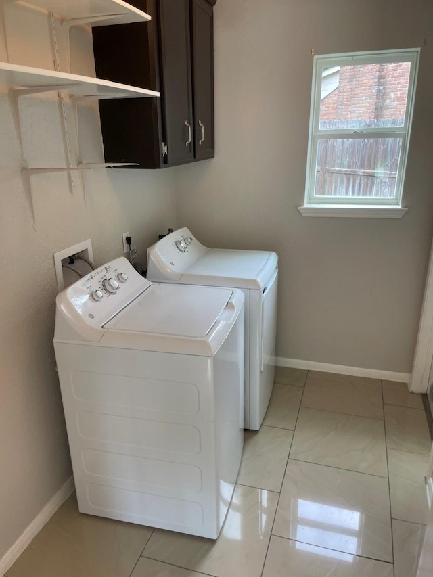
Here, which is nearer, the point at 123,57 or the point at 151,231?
the point at 123,57

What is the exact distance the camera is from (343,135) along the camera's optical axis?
2500 millimetres

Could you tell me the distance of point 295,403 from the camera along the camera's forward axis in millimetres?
2564

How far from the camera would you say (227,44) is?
2.44 m

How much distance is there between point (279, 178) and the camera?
260 cm

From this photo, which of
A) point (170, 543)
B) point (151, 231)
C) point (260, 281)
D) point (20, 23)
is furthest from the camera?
point (151, 231)

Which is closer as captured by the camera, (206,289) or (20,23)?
(20,23)

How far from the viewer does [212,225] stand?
9.21ft

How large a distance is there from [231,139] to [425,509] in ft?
7.13

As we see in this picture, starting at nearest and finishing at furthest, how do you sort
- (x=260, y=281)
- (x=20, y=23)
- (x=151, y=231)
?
(x=20, y=23)
(x=260, y=281)
(x=151, y=231)

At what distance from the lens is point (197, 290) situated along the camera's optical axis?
1934 mm

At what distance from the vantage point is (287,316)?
9.34ft

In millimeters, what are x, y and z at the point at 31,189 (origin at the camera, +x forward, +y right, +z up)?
(1576, -686, 366)

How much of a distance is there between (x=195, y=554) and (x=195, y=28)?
2.40 metres

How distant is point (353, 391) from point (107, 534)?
1641mm

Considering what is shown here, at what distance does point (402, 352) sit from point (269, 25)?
2098mm

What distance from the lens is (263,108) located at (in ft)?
8.20

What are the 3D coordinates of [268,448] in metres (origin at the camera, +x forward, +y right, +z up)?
(2.20, 0.27, -0.83)

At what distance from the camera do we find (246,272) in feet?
7.00

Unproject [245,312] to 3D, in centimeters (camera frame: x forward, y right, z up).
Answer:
(206, 14, -12)

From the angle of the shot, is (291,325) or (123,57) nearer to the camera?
(123,57)

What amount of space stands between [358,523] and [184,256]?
4.96 ft

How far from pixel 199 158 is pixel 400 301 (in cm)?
148
